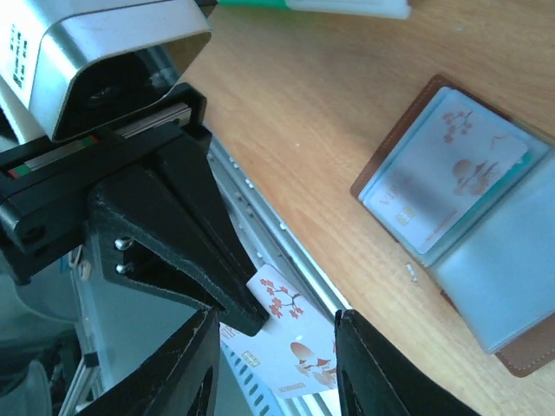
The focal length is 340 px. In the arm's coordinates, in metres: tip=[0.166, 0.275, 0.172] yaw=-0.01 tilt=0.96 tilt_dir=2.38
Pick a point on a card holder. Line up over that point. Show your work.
Card holder: at (484, 251)
Spot straight below the gripper: (463, 289)
Gap right in the picture ~ 0.013 m
Gap up in the picture ~ 0.021 m
Picture right, in the arm's axes = (cos(yaw), sin(yaw)) = (cos(-0.01), sin(-0.01)) = (1.000, -0.010)
Picture up, in the arm's axes = (-sin(yaw), cos(yaw)) = (0.010, 1.000)
Move = gap right * picture right + gap up * picture up = 0.013 * (1.000, -0.010) + 0.021 * (0.010, 1.000) = (0.013, 0.021) m
New position = tip + move = (0.166, 0.275) + (0.013, 0.021) = (0.179, 0.296) m
Length of the move = sqrt(0.013**2 + 0.021**2) = 0.025 m
Lined up before the move (within 0.02 m)? 0.025 >= 0.02, so no
